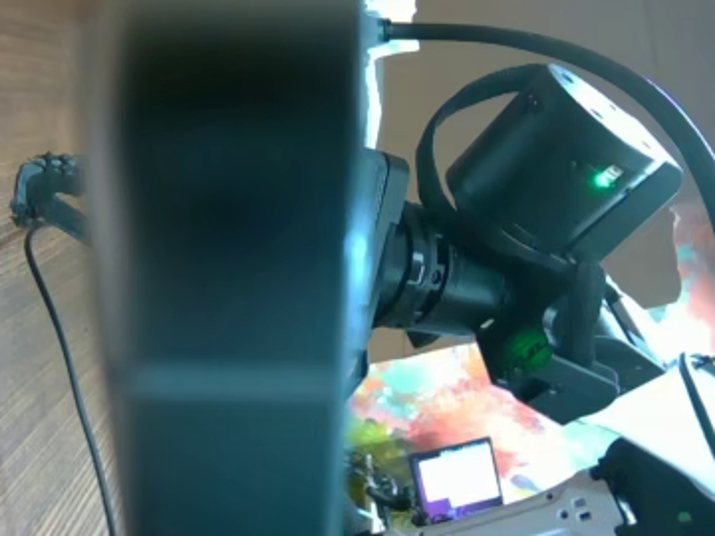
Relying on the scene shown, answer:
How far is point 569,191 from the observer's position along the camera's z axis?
0.254 meters

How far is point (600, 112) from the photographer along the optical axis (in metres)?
0.248

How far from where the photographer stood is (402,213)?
0.262 m

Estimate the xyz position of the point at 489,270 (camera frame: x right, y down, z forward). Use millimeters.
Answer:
(55, 1, 291)

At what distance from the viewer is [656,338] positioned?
1.139ft

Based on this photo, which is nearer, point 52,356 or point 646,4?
point 52,356

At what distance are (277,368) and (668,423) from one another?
1.183ft

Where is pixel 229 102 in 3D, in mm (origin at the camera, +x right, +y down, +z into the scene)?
(-8, -11, 40)

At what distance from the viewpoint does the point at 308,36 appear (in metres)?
0.041

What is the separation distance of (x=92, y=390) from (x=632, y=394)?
32.3 cm

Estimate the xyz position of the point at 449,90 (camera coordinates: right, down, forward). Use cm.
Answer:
(12.8, -25.4, 94.5)

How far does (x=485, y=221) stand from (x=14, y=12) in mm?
360

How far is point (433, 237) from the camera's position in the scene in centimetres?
27.4

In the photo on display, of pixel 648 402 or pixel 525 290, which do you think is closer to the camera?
pixel 525 290

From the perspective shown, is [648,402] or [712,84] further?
[712,84]

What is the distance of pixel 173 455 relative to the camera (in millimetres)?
48

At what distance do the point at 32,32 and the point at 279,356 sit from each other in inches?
19.13

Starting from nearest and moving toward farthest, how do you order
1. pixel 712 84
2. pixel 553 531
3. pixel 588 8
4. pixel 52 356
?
pixel 52 356 → pixel 553 531 → pixel 588 8 → pixel 712 84

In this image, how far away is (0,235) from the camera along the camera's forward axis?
1.130ft

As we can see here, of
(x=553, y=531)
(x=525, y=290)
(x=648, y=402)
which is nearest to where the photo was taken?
(x=525, y=290)

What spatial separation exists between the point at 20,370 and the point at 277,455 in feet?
1.133

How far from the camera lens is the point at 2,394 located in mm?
319

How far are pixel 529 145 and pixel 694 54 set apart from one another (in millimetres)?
852
